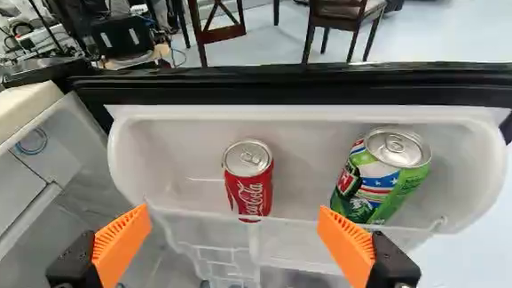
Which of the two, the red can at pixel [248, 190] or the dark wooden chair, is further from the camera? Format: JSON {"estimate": "dark wooden chair"}
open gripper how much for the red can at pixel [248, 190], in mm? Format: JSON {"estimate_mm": 51}
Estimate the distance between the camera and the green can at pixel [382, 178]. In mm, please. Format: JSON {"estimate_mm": 187}
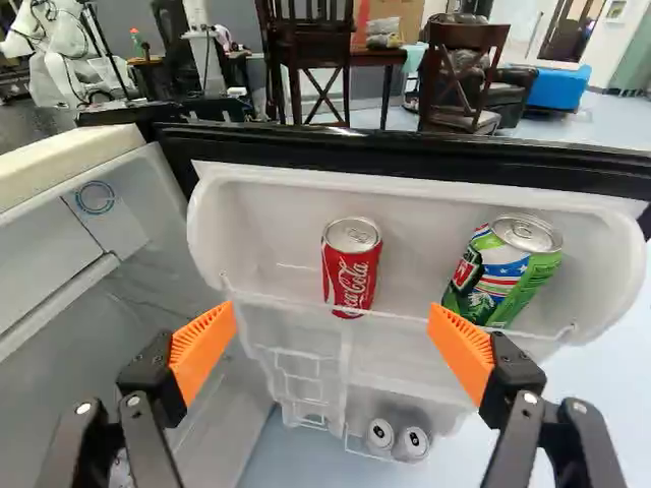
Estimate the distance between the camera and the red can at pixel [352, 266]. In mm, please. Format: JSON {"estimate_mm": 213}
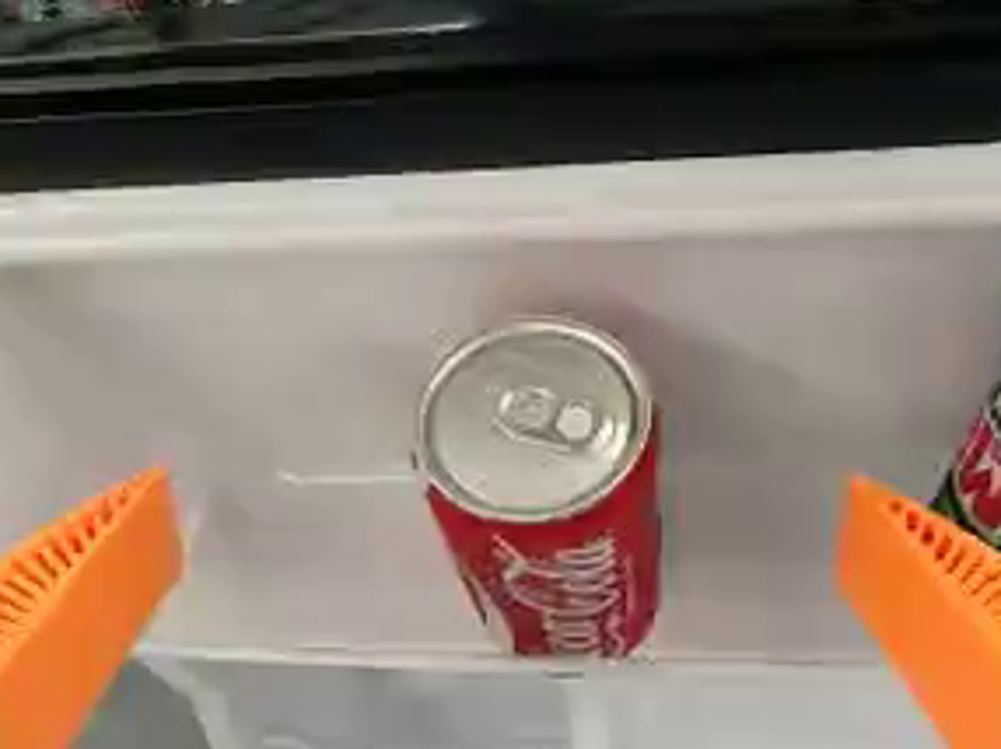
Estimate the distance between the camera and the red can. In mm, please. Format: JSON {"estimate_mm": 173}
